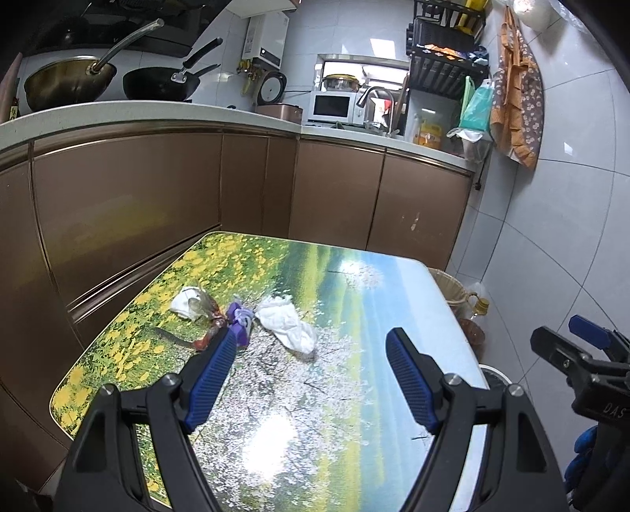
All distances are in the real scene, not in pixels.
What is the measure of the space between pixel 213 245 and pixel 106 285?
0.288 metres

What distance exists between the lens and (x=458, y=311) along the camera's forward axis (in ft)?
2.615

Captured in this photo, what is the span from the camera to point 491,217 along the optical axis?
818 millimetres

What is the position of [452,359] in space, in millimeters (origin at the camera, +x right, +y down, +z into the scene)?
(217, 146, 307)

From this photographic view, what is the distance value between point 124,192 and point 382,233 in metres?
1.123

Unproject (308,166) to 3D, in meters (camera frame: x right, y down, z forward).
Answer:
(-0.016, -0.514, 1.188)

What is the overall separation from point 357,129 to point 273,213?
90.6 cm

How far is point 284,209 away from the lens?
1251mm

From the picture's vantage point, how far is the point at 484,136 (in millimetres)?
656

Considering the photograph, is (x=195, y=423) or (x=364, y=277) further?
(x=364, y=277)

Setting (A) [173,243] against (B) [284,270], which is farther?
(A) [173,243]

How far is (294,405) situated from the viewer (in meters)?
0.234

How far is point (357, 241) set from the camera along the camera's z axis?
4.165 feet

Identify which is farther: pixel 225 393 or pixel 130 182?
pixel 130 182

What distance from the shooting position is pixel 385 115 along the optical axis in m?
1.393

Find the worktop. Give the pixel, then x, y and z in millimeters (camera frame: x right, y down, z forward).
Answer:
(354,284), at (86, 38, 476)

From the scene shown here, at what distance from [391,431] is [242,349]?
211 millimetres

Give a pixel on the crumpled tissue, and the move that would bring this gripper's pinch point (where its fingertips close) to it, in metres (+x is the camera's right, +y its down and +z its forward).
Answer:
[289, 325], offset (-0.029, 0.048, 0.193)

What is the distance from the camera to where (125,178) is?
378 mm
